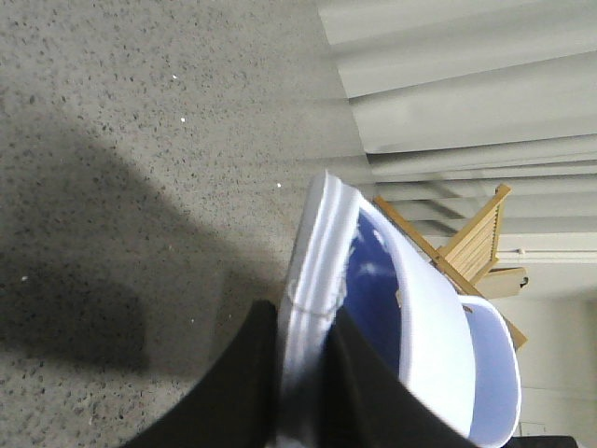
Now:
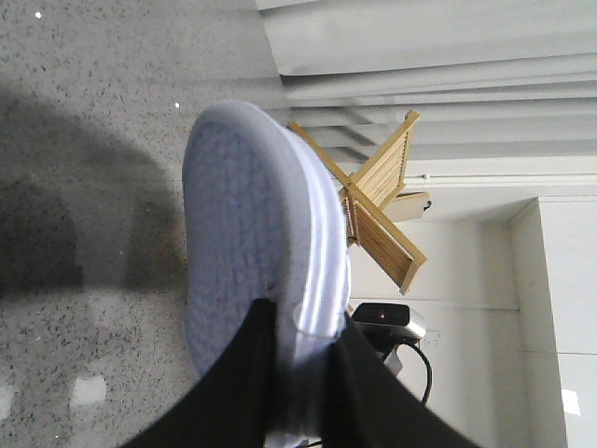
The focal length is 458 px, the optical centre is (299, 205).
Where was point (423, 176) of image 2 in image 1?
[518, 251]
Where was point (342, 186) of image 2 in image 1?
[430, 259]
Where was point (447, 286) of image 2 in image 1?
[552, 373]
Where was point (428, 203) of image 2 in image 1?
[525, 280]
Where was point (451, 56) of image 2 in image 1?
[540, 131]
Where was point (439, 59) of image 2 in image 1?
[528, 134]
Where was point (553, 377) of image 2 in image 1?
out of view
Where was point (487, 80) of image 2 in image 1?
[582, 153]
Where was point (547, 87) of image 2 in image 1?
out of view
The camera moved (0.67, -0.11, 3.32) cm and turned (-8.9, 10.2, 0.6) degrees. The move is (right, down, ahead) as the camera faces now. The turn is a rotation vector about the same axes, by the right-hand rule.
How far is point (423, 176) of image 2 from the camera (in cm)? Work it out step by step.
Match in image 1: (518, 251)
Lens distortion: small
With the camera's turn undone = (518, 251) rotated by (8.9, -10.2, -0.6) degrees = (424, 177)
Shift in x = 424 - 423 = 1 px, too small to triangulate
Depth ≈ 143.5 cm
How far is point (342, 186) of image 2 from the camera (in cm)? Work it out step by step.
Match in image 1: (430, 259)
Lens distortion: small
With the camera's turn undone = (430, 259) rotated by (8.9, -10.2, -0.6) degrees = (345, 186)
Shift in x = 345 - 342 = 3 px, too small to triangulate
Depth ≈ 95.3 cm
